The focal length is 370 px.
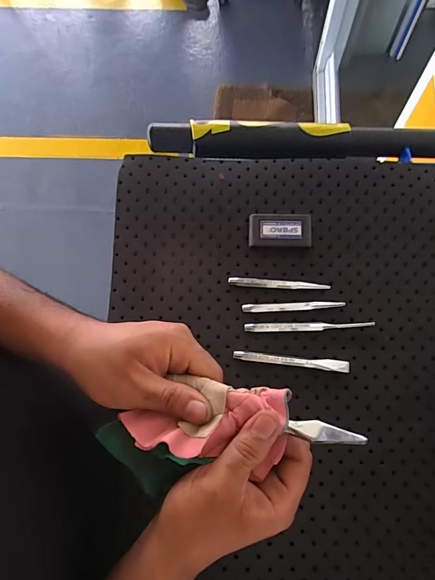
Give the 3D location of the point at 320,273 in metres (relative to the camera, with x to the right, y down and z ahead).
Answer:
(0.126, -0.016, 0.450)

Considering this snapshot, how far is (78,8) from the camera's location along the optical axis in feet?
7.209

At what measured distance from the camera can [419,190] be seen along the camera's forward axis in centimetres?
48.0

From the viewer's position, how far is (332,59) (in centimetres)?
192.5

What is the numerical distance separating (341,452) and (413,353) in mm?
143

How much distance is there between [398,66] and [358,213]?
1.794 metres

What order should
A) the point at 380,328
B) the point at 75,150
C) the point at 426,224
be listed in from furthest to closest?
the point at 75,150 > the point at 426,224 > the point at 380,328

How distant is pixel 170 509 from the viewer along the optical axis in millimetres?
220

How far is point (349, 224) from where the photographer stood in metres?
0.467

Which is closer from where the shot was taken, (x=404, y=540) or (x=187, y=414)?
(x=187, y=414)

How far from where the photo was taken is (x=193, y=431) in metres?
0.241

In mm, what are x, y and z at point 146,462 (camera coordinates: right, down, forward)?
(-53, 129, 258)

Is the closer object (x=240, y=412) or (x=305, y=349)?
(x=240, y=412)

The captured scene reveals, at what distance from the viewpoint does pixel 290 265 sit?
455 mm

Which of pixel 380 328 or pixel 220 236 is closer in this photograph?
pixel 380 328

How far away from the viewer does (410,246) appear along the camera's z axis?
1.488 ft

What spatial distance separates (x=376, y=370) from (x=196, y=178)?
0.319m

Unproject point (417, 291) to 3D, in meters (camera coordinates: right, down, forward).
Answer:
(0.240, 0.005, 0.437)

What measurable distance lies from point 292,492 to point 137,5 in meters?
2.728

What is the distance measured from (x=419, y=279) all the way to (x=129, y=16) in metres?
2.340

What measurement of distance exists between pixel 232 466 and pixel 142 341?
0.348ft

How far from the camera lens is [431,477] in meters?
0.354

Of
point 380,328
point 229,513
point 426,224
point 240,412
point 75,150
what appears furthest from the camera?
point 75,150
